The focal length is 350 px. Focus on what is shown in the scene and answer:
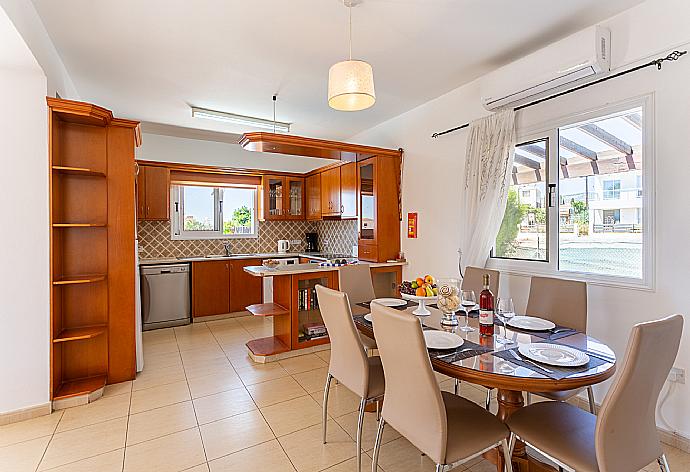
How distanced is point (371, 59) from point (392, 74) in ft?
1.24

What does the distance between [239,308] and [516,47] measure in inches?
186

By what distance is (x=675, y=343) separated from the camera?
1.37 m

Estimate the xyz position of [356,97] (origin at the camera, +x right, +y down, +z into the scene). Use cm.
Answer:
(7, -90, 228)

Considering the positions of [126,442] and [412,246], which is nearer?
[126,442]

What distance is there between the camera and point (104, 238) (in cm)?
302

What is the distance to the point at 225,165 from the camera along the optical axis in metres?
5.69

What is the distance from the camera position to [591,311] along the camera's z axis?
2619 mm

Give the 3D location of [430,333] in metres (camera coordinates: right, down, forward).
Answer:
(0.48, 0.54, 1.95)

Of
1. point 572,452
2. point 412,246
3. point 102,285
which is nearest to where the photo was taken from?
point 572,452

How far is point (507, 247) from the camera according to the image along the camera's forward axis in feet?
11.0

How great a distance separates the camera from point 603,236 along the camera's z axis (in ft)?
8.57

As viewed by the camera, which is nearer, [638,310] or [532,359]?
[532,359]

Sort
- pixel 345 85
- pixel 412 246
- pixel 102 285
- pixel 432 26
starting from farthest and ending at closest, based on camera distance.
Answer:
pixel 412 246, pixel 102 285, pixel 432 26, pixel 345 85

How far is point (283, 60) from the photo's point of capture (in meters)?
3.06

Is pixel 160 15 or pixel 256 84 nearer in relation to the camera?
pixel 160 15

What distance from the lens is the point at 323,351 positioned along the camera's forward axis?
3.92 metres

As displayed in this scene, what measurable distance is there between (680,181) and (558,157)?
2.79ft

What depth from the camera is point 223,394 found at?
9.46 ft

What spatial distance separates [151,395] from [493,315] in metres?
2.74

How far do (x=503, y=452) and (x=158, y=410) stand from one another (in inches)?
94.4

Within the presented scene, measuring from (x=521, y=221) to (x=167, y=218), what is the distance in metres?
4.61

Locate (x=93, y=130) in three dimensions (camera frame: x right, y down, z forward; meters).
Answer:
(-2.14, -0.90, 2.97)
